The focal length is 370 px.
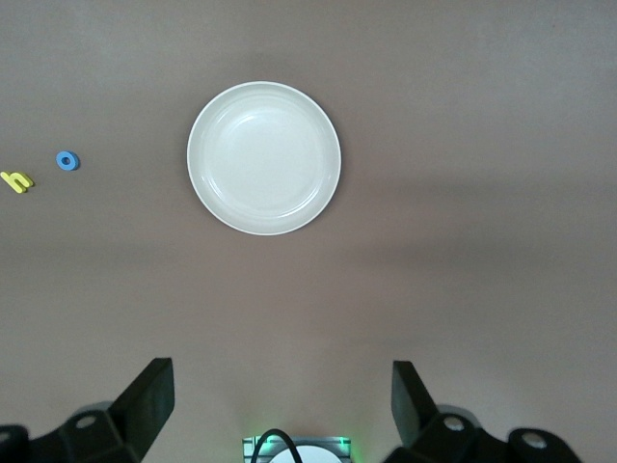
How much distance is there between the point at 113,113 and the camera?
483 mm

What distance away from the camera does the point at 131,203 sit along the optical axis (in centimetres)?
52.4

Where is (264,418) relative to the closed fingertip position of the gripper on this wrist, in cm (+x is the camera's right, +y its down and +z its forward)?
(-7.1, 26.8, 49.3)

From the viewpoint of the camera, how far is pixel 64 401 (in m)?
0.638

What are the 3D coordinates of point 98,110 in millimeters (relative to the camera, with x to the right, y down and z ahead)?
(-276, -160, 481)

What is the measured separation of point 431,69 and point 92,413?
49.8cm

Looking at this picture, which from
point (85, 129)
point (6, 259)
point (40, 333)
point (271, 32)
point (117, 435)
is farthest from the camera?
point (40, 333)

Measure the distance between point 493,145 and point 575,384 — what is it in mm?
459

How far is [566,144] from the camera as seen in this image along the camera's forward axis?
1.664ft

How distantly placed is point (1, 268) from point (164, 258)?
24.6 cm

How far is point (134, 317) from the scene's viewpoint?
0.586 metres

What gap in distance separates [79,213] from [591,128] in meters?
0.719

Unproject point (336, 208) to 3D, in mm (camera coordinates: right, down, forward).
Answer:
(37, -34, 532)

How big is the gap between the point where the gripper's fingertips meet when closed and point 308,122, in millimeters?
377

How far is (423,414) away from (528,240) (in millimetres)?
529

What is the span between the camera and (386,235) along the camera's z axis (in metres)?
0.547

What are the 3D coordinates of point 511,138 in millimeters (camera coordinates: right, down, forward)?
(272, -129, 503)

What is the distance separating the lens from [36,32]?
0.450m

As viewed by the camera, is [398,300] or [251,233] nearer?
[251,233]

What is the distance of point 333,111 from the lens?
48.8 cm

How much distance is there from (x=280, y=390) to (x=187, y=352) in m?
0.169

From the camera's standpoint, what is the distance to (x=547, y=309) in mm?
593

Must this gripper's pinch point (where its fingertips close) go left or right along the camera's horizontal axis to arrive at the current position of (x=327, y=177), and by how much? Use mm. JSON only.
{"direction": "right", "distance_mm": 33}

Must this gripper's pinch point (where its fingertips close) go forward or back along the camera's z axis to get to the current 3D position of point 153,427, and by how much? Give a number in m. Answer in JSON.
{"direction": "back", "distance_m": 0.033}

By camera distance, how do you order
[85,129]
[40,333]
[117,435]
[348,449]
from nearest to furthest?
1. [117,435]
2. [85,129]
3. [40,333]
4. [348,449]

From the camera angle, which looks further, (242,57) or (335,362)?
(335,362)

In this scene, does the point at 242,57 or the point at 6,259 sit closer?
the point at 242,57
